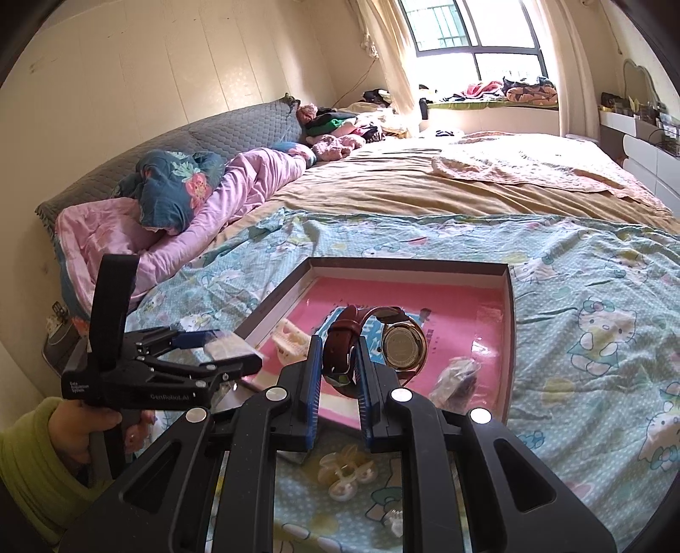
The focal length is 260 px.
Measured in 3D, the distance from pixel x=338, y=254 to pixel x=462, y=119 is 259 cm.
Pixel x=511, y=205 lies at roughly 45 cm from the camera.
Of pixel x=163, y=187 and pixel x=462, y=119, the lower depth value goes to pixel x=163, y=187.
